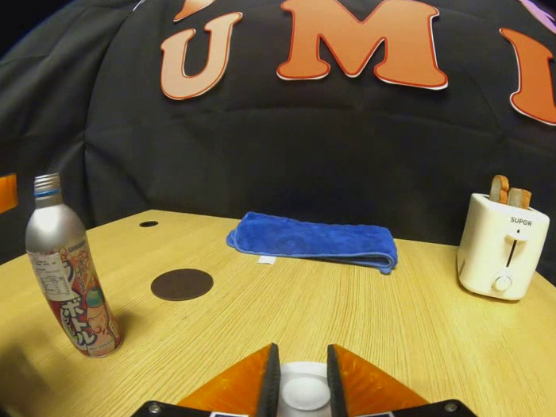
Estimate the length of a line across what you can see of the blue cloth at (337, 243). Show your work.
Physical span ≈ 32.6 cm
Opposite edges: (236, 228), (397, 252)
Span in pixels = √((397 − 236)² + (252 − 228)²) = 163 px
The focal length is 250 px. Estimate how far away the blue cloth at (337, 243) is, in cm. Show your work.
Depth = focal length × physical span ÷ span in pixels = 250 × 32.6 ÷ 163 = 50.0 cm
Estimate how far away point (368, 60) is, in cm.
37.9
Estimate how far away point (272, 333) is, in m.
0.260
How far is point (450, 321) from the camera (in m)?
0.274
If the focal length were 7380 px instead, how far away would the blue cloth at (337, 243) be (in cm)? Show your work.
Depth = focal length × physical span ÷ span in pixels = 7380 × 32.6 ÷ 163 = 1476.0 cm
